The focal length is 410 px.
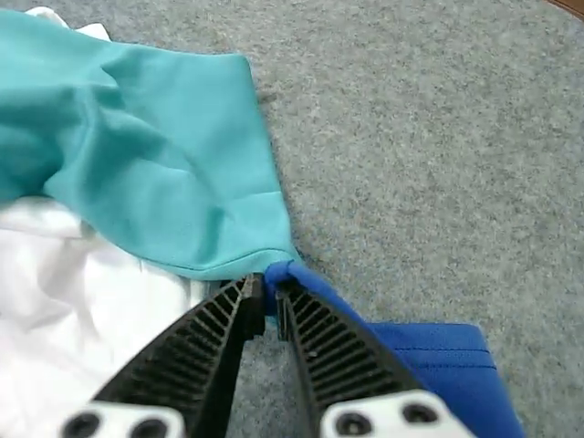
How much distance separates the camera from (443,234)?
8.46 inches

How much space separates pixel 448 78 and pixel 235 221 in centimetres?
17.6

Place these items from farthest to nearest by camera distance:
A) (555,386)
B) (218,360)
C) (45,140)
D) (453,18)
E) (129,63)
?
1. (453,18)
2. (129,63)
3. (555,386)
4. (45,140)
5. (218,360)

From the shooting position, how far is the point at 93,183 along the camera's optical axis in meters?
0.162

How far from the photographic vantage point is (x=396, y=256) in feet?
0.676

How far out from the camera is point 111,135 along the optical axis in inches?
6.60

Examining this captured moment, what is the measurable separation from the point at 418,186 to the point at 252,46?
0.136 m

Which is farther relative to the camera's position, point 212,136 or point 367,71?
point 367,71

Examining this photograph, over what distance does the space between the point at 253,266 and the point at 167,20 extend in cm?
19.0

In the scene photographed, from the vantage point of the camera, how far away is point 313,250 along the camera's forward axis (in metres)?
0.203

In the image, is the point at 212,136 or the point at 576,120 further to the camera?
the point at 576,120

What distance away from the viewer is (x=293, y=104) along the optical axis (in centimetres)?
24.6

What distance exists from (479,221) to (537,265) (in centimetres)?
3.5

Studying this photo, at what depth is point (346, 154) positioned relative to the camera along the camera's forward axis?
232mm

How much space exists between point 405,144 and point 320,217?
7.2cm

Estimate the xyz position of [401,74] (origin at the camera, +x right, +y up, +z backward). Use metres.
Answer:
(0.075, 0.089, -0.266)

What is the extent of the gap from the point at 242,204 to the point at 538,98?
0.210 meters

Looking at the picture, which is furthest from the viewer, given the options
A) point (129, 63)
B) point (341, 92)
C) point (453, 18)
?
point (453, 18)

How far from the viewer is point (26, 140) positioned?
0.514ft

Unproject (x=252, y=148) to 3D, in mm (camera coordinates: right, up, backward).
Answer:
(-16, 34, -212)

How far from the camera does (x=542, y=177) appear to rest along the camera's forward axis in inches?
9.36

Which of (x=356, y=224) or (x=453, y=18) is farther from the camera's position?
(x=453, y=18)

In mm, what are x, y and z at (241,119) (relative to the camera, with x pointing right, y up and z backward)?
(-22, 49, -216)
